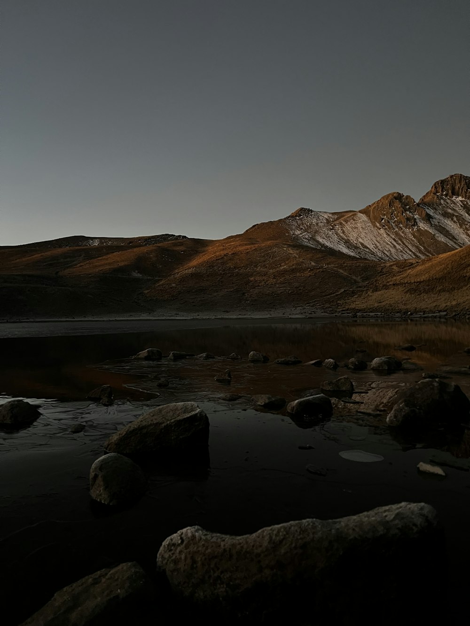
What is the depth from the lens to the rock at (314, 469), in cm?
646.5
